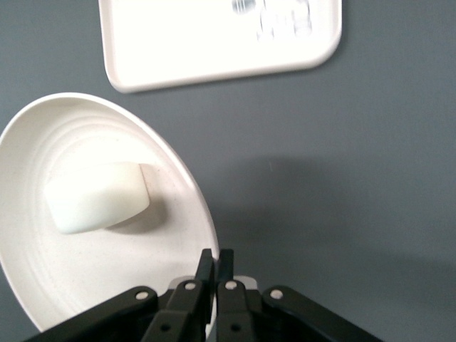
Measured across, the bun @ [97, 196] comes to 37 mm.
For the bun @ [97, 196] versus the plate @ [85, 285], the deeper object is the plate.
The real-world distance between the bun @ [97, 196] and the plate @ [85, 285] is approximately 102 mm.
